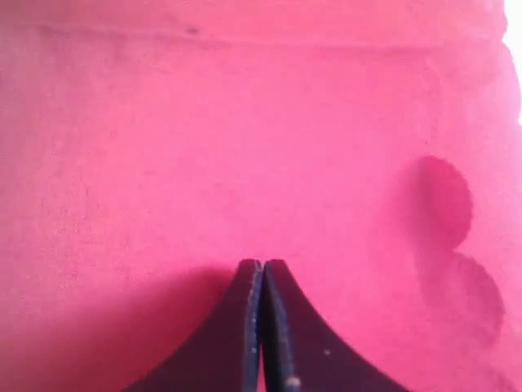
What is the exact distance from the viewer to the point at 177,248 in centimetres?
12.2

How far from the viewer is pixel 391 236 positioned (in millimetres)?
141

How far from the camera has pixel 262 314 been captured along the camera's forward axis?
0.103 m

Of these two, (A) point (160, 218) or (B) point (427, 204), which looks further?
(B) point (427, 204)

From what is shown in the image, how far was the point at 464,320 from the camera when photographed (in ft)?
0.448

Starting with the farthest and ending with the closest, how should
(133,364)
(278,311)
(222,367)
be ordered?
(133,364) > (278,311) > (222,367)

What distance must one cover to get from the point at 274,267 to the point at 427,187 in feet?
0.236

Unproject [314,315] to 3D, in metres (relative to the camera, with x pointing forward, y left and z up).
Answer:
(0.086, -0.012, -0.029)

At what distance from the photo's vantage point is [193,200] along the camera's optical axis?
5.01 inches

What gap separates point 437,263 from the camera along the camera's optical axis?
0.141 m

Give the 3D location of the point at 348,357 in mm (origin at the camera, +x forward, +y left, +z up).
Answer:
(71, -15, -31)

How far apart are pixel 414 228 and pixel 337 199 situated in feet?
0.099

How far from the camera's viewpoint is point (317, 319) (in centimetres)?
8.5

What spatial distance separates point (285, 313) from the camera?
87mm

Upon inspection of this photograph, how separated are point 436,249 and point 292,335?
85mm

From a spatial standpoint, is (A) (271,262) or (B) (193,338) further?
(A) (271,262)

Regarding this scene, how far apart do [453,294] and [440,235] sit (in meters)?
0.020
